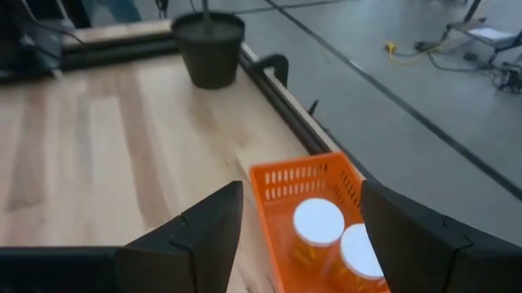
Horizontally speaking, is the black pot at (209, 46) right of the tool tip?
Nope

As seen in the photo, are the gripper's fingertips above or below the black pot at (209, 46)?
Below

